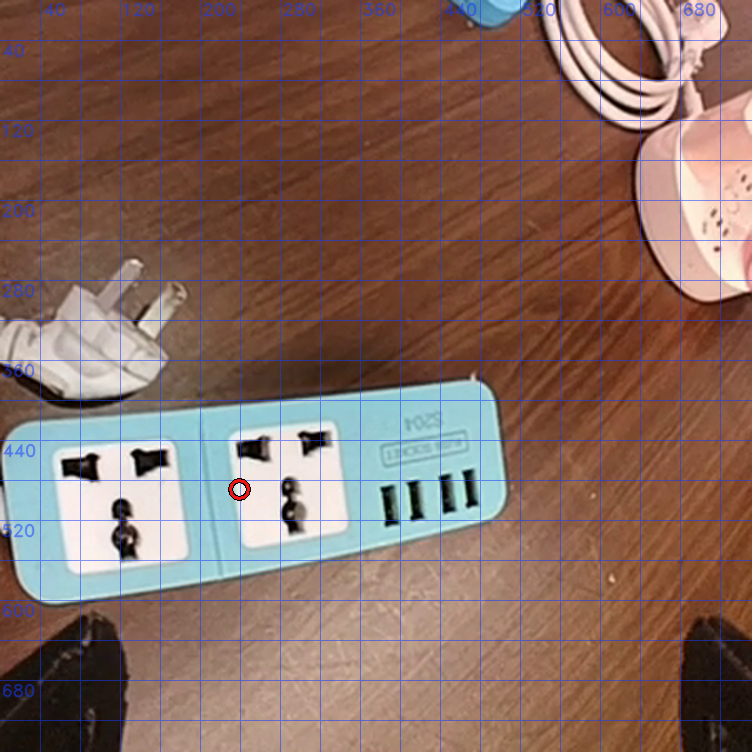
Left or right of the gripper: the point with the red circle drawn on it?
left

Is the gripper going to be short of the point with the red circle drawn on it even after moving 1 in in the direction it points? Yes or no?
yes

